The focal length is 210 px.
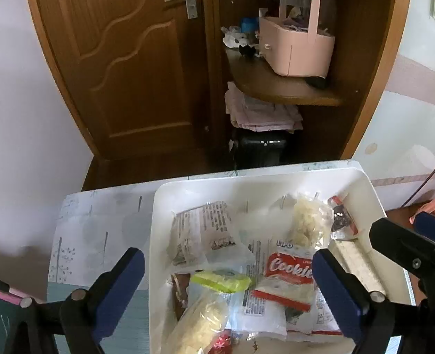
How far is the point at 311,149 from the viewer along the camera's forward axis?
75.7 cm

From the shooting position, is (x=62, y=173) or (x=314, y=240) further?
(x=62, y=173)

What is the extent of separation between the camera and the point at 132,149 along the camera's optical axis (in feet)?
4.435

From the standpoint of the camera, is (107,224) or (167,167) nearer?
(107,224)

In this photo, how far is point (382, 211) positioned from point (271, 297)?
0.196m

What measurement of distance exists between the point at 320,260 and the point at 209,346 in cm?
16.1

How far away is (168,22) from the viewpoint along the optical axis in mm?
768

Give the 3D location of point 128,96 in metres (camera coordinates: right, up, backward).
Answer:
(-0.494, 0.448, -1.059)

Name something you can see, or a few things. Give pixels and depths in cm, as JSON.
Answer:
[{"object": "wooden door", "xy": [130, 53], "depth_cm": 86.4}, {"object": "green packet", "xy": [222, 279], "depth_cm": 19.6}, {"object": "pale patterned cloth", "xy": [95, 231], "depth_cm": 33.9}, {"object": "white tray", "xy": [304, 179], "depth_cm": 29.5}, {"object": "pink basket", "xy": [297, 50], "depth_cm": 47.7}]

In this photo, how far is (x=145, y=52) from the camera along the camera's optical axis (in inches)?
34.45

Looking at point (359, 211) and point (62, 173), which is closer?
point (359, 211)

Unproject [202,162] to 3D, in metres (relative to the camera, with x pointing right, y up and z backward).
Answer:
(-0.093, 0.088, -1.326)

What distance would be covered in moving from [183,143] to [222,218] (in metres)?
1.142

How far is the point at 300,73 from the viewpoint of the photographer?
0.537 metres

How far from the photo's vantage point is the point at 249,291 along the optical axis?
22.2 cm

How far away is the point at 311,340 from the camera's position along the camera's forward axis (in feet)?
0.620

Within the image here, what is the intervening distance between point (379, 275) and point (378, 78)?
1.382ft

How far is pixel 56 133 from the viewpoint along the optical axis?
0.923m
